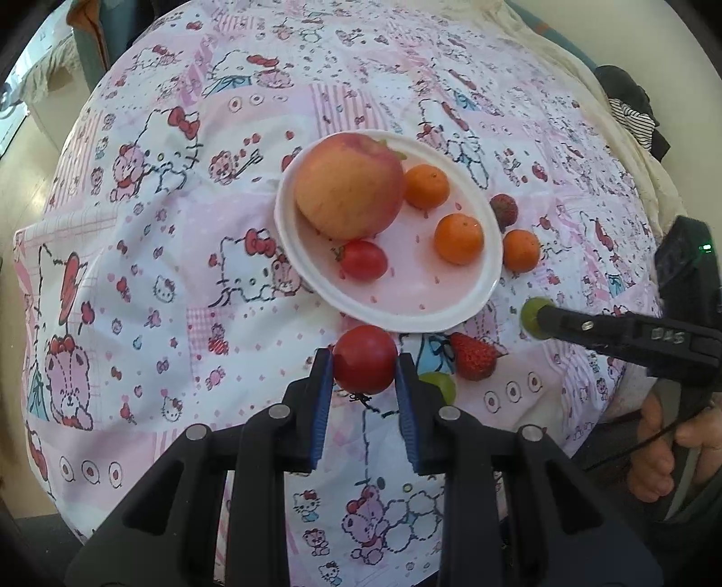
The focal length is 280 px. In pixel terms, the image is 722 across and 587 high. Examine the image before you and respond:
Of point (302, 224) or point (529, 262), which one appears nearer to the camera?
point (302, 224)

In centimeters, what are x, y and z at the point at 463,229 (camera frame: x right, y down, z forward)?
(8.1, -4.9, 21.2)

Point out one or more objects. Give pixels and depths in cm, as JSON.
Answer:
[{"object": "red tomato", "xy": [364, 358], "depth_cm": 12.0}, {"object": "plate", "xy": [465, 316], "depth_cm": 19.7}, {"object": "small tomato", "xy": [364, 260], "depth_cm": 19.8}, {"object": "pink cartoon-print tablecloth", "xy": [136, 271], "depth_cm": 14.0}, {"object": "apple", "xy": [348, 185], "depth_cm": 16.2}]

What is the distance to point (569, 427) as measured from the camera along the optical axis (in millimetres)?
194

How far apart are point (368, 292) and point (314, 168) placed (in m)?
0.097

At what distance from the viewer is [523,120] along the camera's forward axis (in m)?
0.340

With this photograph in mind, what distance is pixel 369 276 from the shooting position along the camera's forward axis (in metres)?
0.202

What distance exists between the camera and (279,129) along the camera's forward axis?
8.43 inches

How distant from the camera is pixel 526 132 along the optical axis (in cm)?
32.4

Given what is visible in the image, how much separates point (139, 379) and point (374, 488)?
0.169m

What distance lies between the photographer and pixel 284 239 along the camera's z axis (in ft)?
0.592

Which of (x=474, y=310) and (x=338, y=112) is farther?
(x=338, y=112)

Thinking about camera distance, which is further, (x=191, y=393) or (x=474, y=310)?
(x=474, y=310)

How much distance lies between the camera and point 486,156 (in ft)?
0.930

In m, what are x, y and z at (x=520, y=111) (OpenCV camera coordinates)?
(0.275, -0.313, 0.355)

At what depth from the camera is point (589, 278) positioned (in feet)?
0.886

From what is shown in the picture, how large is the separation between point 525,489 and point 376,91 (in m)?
0.380

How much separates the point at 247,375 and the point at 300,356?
0.038 metres
